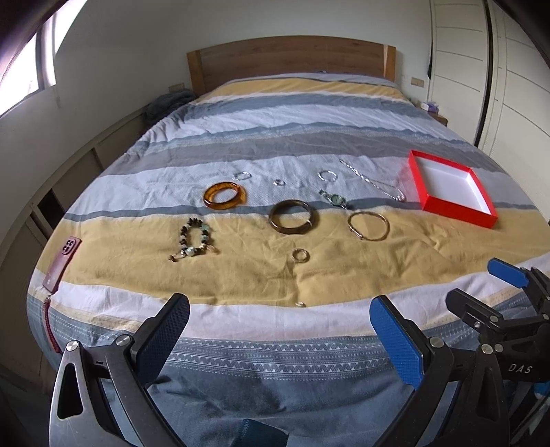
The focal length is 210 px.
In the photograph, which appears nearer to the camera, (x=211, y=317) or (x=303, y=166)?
(x=211, y=317)

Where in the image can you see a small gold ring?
[301,255]

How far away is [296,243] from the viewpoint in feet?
0.996

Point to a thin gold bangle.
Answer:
[369, 225]

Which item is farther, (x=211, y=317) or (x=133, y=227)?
(x=133, y=227)

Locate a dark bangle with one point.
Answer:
(290, 216)

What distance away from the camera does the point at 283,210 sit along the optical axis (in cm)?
36.5

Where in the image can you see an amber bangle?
(225, 195)

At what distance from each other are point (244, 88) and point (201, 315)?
1473mm

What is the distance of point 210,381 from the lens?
0.155 meters

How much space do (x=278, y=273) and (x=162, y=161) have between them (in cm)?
52.7

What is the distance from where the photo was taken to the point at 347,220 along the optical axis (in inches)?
13.17

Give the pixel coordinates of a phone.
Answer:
(62, 263)

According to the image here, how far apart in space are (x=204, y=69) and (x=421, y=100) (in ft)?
7.095

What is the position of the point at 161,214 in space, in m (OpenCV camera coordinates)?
(-0.232, -0.039, 0.367)

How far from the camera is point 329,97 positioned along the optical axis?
40.90 inches

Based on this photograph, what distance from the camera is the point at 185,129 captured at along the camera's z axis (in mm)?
781

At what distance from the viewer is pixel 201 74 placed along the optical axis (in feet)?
4.536

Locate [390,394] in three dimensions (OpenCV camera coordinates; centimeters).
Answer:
(11.4, 16.5, 14.9)

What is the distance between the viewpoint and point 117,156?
1182mm

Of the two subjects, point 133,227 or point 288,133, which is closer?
point 133,227

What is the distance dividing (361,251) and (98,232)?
51.3 cm

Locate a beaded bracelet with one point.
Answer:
(194, 240)
